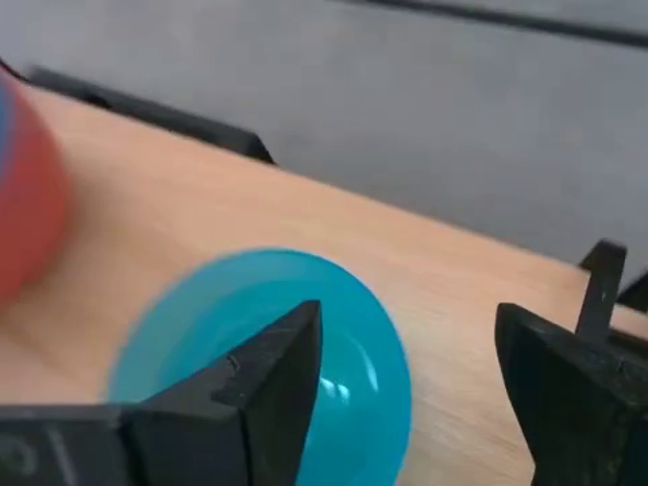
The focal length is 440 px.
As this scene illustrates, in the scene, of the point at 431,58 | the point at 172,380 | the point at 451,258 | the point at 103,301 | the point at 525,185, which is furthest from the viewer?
the point at 431,58

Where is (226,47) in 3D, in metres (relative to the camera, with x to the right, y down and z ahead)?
(-0.372, -0.755, 1.727)

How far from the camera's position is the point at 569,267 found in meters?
0.203

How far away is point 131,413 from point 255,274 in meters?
0.151

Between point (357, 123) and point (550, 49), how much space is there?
70.7 cm

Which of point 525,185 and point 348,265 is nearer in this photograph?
point 348,265

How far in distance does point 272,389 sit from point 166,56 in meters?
1.961

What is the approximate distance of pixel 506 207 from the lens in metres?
1.200

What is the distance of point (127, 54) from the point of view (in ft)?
5.993

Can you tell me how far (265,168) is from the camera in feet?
0.894

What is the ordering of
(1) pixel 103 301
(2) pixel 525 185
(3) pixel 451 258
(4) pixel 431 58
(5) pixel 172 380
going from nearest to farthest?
(5) pixel 172 380, (3) pixel 451 258, (1) pixel 103 301, (2) pixel 525 185, (4) pixel 431 58

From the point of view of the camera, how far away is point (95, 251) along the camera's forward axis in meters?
0.283

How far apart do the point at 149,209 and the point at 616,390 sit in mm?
273

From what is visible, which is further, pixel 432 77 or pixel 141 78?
pixel 141 78

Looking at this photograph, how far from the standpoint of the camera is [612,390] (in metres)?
0.059

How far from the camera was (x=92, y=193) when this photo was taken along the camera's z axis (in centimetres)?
29.9

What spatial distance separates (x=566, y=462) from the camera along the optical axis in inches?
2.79

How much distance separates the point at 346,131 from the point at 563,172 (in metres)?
0.685

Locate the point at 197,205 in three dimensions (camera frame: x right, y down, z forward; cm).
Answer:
(-7.6, -2.3, 27.5)

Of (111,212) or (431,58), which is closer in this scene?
(111,212)

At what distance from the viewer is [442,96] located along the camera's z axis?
1414 mm

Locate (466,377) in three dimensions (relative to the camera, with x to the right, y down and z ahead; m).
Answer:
(0.066, 0.062, 0.196)

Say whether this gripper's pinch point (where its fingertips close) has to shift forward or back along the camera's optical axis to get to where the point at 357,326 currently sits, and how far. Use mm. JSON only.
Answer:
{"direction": "forward", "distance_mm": 70}

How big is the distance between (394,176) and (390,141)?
0.444 ft

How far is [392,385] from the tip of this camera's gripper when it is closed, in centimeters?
7.1

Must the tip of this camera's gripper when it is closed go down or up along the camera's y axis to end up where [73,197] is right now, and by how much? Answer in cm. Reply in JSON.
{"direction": "up", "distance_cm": 4.8}

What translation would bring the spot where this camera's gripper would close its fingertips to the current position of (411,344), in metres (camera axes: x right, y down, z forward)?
(0.020, 0.031, 0.102)
